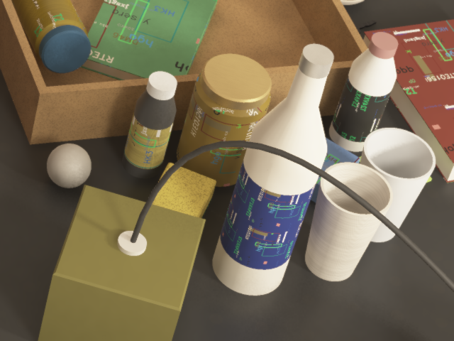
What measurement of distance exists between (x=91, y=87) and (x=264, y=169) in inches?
10.48

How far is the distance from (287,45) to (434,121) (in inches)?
8.13

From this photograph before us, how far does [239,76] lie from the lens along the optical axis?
6.454 feet

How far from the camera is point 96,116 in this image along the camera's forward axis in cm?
202.0

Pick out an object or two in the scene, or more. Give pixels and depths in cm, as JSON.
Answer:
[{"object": "bottle", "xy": [275, 185], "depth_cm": 181.9}]

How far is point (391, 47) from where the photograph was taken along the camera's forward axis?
203.3 cm

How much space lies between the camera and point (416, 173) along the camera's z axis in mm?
2008

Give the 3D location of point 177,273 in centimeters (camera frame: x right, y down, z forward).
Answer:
(-4.7, 9.8, 178.6)

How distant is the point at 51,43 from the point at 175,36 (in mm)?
186

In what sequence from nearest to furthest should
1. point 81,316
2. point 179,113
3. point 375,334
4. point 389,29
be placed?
1. point 81,316
2. point 375,334
3. point 179,113
4. point 389,29

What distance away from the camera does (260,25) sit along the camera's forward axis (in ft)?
7.347

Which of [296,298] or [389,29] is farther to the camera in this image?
[389,29]

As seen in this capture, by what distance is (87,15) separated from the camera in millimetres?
2184

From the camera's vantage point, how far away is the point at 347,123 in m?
2.095

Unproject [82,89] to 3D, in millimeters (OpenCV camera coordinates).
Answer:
(-153, -86, 1984)

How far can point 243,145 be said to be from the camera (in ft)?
5.613

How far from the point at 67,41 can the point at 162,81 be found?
151 mm

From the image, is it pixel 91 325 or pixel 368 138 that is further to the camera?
pixel 368 138
